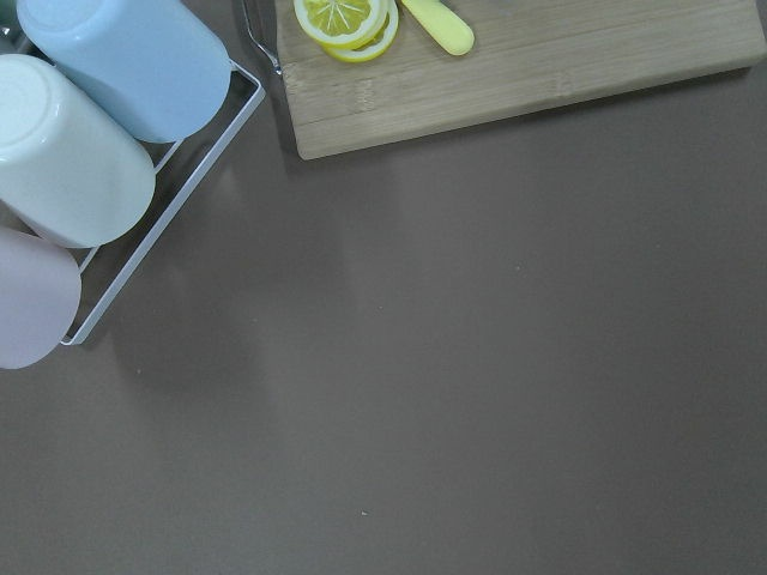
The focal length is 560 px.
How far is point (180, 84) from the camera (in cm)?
28.9
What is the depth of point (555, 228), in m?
0.39
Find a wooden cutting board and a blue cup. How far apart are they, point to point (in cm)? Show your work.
Wooden cutting board: at (544, 54), depth ≈ 38.3 cm
Blue cup: at (142, 56), depth ≈ 26.5 cm
Offset in the image plane ≈ 23.2 cm
Depth offset = 38.3 - 26.5 = 11.8 cm
Distance = √(offset in the image plane² + depth offset²) = √(23.2² + 11.8²) = 26.0 cm
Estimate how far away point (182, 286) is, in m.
0.40
